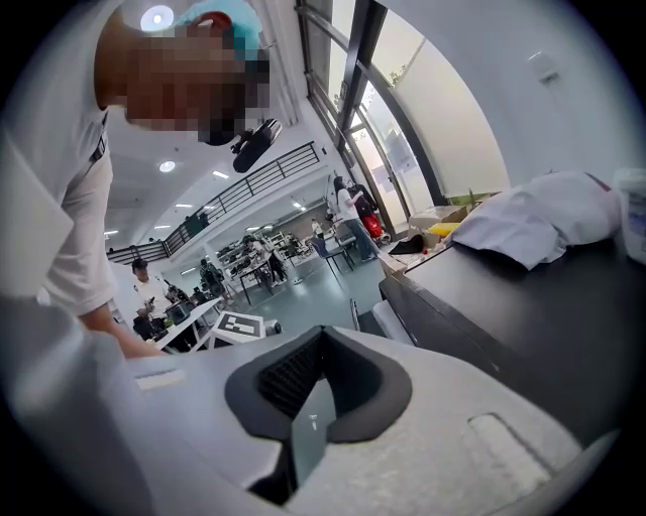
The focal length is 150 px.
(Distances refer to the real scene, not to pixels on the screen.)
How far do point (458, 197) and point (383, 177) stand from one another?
55.06 inches

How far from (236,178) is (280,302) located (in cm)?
463.6

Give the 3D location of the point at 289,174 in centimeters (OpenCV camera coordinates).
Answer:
(-108.6, -251.6, 453.9)

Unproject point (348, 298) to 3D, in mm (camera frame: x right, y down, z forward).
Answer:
(325, 580, 1870)

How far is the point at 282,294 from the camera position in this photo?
3.068m

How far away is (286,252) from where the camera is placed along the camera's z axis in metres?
5.285

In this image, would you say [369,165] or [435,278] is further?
[369,165]

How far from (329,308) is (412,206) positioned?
1.758m

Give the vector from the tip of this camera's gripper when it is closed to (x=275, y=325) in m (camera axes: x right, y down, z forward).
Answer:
(-0.062, 0.050, 0.095)

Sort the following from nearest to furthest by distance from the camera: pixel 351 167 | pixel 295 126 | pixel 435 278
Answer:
pixel 435 278 → pixel 351 167 → pixel 295 126

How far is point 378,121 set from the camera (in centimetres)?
153.0

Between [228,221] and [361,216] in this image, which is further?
[228,221]

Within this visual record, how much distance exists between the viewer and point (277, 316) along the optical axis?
2230 millimetres

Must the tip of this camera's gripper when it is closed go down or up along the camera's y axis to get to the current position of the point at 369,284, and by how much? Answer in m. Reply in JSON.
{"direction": "down", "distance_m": 0.364}

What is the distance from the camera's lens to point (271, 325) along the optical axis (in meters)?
0.198

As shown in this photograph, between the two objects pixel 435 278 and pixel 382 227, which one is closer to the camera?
pixel 435 278

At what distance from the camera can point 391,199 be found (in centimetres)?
233.5

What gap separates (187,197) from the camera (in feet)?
15.292

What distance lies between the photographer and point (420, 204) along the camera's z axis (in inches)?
65.78

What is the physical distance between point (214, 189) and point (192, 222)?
1.562 m

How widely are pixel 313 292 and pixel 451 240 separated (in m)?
2.383

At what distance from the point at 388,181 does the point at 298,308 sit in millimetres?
2392

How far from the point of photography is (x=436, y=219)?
0.953 metres

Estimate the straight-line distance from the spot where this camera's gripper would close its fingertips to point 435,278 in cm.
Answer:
21.7

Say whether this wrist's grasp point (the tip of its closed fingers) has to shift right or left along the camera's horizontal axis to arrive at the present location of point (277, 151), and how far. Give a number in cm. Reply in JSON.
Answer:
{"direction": "left", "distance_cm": 151.0}

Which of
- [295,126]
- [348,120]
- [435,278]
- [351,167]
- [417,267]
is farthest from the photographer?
[295,126]

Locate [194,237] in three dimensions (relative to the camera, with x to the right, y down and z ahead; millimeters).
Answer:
(-4854, -592, 4756)
